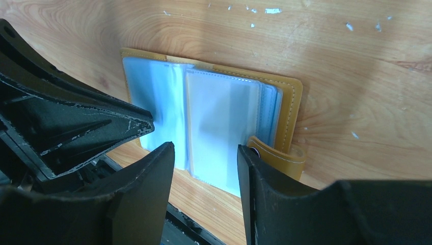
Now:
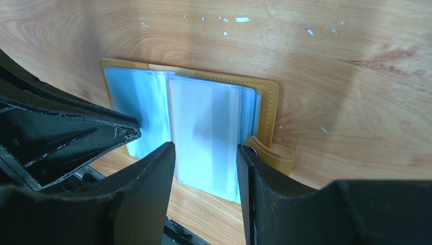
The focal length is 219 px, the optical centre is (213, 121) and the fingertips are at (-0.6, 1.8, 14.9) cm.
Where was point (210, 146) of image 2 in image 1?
[225, 143]
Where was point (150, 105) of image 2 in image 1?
[165, 99]
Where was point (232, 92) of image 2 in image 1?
[251, 88]
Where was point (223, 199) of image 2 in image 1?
[236, 197]
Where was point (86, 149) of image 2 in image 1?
[99, 141]
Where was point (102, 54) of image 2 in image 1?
[121, 42]
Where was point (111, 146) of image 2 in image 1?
[124, 138]
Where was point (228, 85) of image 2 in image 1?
[248, 81]
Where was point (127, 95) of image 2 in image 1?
[143, 87]
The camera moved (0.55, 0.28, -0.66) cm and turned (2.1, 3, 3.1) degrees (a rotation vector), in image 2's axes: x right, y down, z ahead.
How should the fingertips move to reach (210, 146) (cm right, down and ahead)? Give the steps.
Match in image 1: (225, 143)
Lens distortion: small
With the camera's turn undone = (225, 143) rotated by (-2.1, -3, -3.1) degrees = (215, 151)
Disparity in x = 215 - 210 = 5 px, too small to triangulate
Depth ~ 16.0 cm
Right of the camera = (x - centre x) * depth / focal length = (210 - 213) * 16.0 / 219 = -0.2 cm
Down from the camera = (y - centre y) * depth / focal length = (146 - 121) * 16.0 / 219 = 1.8 cm
From the fingertips = (right, down, depth) - fingertips = (-0.2, 1.8, 16.0) - (-0.6, 1.8, 14.9) = (0.4, 0.0, 1.1) cm
Between the fingers? maybe
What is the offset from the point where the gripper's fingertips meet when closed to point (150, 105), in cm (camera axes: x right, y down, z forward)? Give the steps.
Match in image 1: (165, 99)
Lens distortion: small
With the camera's turn undone = (165, 99) rotated by (-2.1, -3, -3.1) degrees = (152, 110)
Disparity in y = 110 - 105 = 5 px, too small to triangulate
Depth ~ 17.9 cm
Right of the camera = (x - centre x) * depth / focal length = (150 - 213) * 17.9 / 219 = -5.1 cm
Down from the camera = (y - centre y) * depth / focal length = (105 - 121) * 17.9 / 219 = -1.3 cm
From the fingertips = (right, down, depth) - fingertips = (-5.1, -1.3, 17.9) - (-0.6, 1.8, 14.9) = (-4.5, -3.1, 3.0) cm
Between the fingers? no
